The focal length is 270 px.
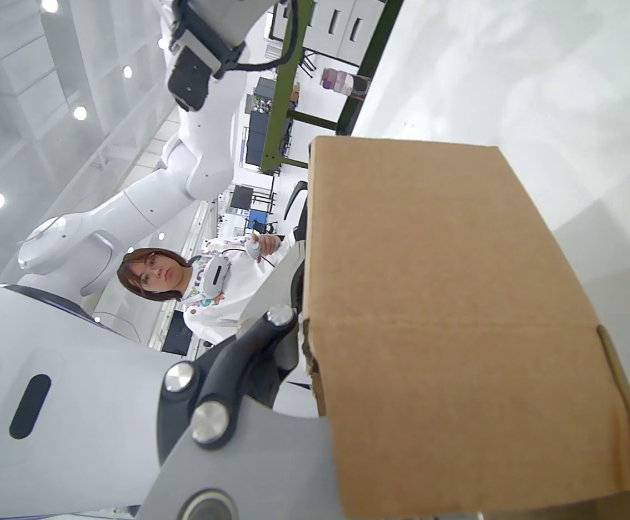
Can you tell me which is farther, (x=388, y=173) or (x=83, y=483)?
(x=83, y=483)

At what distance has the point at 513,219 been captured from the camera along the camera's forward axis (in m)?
0.083

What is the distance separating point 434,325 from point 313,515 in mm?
45

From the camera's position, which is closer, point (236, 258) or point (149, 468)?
point (149, 468)

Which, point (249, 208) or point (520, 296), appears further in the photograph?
point (249, 208)

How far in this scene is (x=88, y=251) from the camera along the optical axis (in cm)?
44.8

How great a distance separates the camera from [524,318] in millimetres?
65

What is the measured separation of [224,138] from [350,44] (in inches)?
47.10

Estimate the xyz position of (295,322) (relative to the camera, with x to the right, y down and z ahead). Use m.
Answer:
(-0.006, 0.019, 0.083)

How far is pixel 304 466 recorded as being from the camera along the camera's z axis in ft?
0.176

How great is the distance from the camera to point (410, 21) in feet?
1.018

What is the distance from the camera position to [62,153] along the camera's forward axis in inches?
147.97

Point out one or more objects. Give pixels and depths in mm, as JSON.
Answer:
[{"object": "carton", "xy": [444, 320], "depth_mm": 64}]

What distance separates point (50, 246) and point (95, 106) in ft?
17.713

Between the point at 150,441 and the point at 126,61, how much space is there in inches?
241.80

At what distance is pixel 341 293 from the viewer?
0.222 feet

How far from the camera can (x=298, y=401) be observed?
0.517 meters

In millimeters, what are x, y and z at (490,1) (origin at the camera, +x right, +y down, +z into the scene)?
(150, -220, 184)
